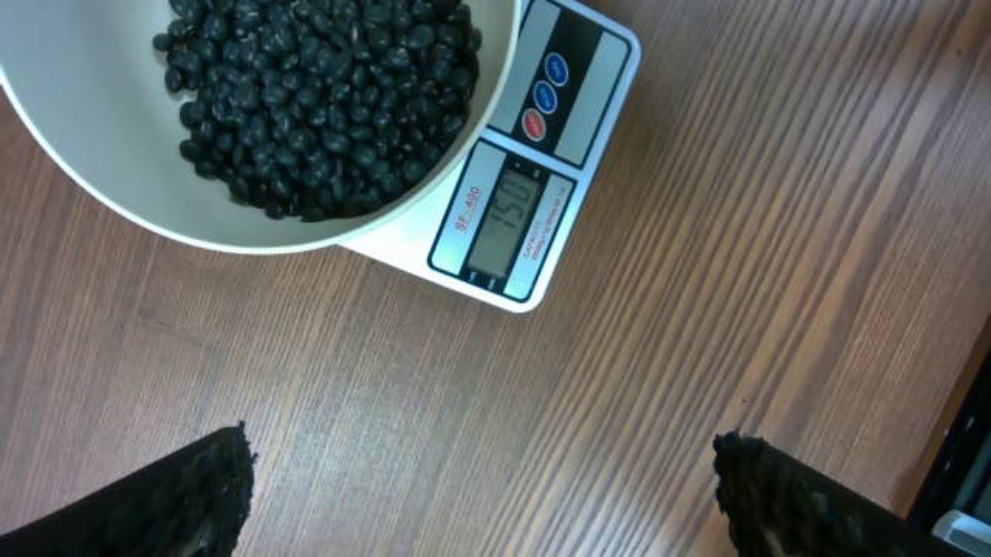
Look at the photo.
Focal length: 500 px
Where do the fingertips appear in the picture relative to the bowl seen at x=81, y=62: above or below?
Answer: Below.
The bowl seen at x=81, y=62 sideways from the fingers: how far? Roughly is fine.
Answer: Left: 6 in.
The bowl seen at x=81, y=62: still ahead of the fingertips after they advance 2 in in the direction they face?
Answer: Yes.
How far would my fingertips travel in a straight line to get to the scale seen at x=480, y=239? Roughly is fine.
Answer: 7 in.
